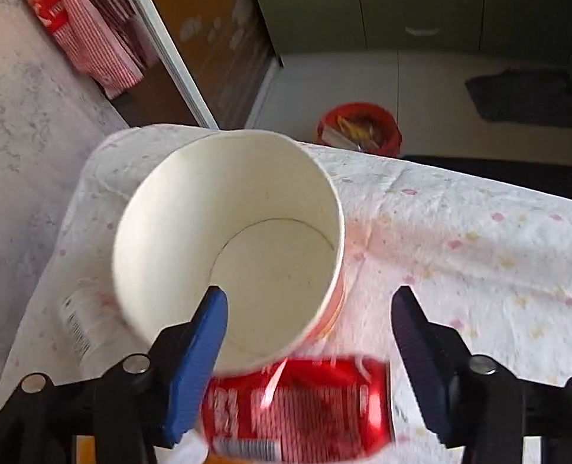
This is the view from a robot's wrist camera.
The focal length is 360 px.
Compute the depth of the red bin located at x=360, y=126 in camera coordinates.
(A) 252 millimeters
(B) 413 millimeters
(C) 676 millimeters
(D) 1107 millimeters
D
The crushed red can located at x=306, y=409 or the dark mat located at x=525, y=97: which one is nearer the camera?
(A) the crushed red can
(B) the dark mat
A
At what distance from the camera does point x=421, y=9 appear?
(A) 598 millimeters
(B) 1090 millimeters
B
